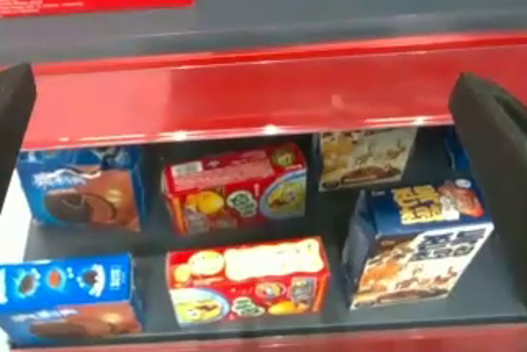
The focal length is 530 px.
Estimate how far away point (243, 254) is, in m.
0.493
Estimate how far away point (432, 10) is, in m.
0.235
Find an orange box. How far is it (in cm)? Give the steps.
Position in the image: (249, 280)
Edge pixels: (168, 289), (328, 273)
Apparent size = √((328 - 168)² + (289 - 273)²) = 161 px
Real size ≈ 14.5 cm
Depth = focal length · real size / apparent size = 530 · 14.5 / 161 = 47.7 cm
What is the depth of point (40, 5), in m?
0.229
